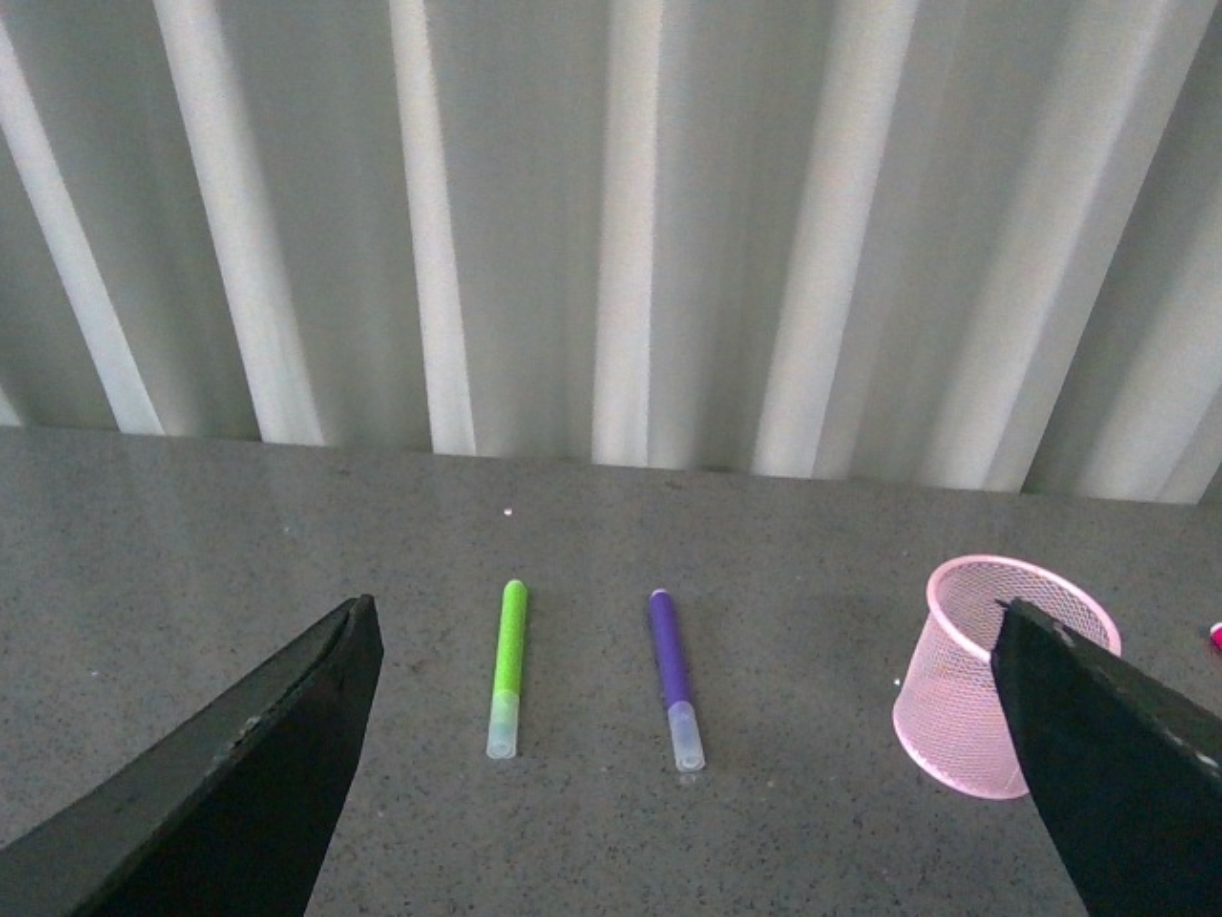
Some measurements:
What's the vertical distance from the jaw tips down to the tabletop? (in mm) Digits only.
277

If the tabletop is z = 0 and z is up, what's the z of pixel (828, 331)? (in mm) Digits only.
140

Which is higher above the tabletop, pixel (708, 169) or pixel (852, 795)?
pixel (708, 169)

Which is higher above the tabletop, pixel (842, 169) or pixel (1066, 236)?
pixel (842, 169)

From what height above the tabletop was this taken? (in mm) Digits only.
348

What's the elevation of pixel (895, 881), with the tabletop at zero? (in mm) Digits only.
0

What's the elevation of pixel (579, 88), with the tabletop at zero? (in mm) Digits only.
300

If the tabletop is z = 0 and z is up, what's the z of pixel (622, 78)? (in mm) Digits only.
309

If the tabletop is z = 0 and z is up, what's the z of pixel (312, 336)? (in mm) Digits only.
101

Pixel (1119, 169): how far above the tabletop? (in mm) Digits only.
270

